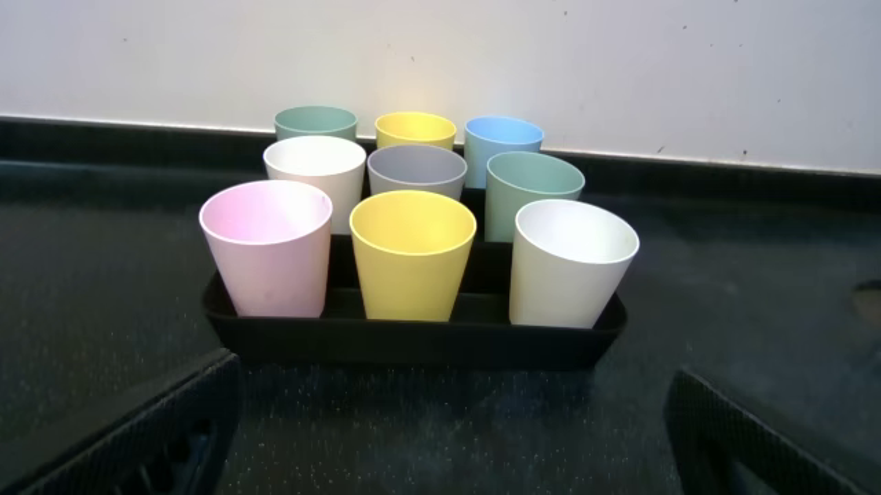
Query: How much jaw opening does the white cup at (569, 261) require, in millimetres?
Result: 64
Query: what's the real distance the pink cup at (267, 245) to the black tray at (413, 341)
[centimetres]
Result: 10.1
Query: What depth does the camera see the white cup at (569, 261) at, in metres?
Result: 0.243
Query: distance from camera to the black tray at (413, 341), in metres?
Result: 0.268
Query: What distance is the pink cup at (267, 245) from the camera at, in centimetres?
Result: 23.7
